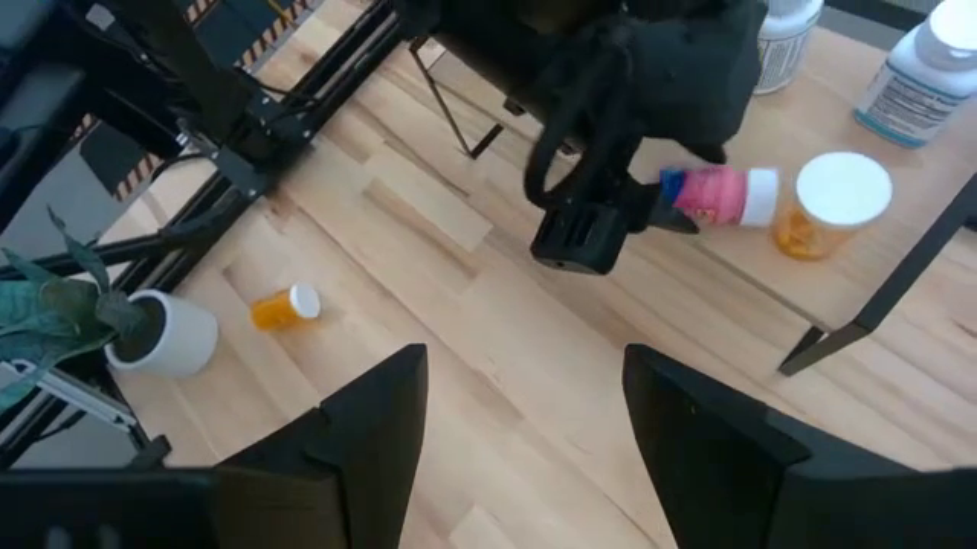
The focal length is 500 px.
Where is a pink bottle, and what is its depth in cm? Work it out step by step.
Pixel: (724, 195)
Opposite edges: (717, 224), (720, 167)
Apparent size = sqrt((720 - 717)^2 + (224 - 167)^2) = 57 px
Real size: about 3.9 cm
Depth = focal length * real size / apparent size = 500 * 3.9 / 57 = 34.2 cm
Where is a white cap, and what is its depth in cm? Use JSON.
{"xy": [843, 180], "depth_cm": 27.2}
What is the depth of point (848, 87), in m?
0.35
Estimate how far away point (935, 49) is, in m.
0.27
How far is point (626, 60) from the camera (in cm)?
22.5
